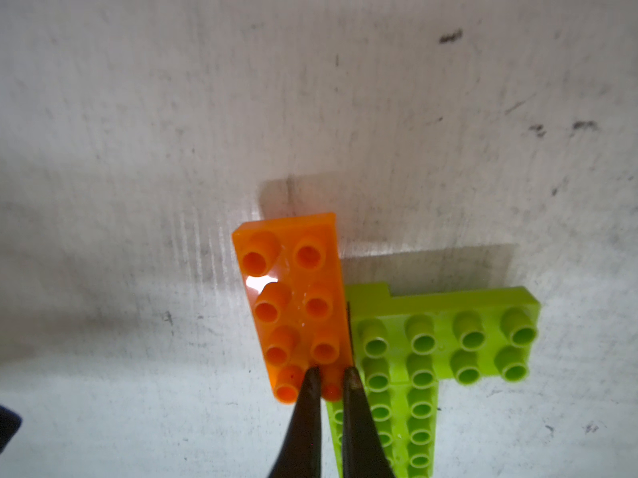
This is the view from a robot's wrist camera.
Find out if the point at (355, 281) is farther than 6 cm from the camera yes
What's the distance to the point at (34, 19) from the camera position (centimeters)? 7.9 cm.
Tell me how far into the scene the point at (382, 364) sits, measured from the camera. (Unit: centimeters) Looks like 9.8 cm.
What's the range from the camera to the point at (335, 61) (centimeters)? Depth: 8.2 cm.
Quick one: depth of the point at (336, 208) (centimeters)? 10.0 cm or so.
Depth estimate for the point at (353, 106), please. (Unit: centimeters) 8.6 cm, roughly.
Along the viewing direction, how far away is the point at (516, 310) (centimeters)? Depth: 9.0 cm.
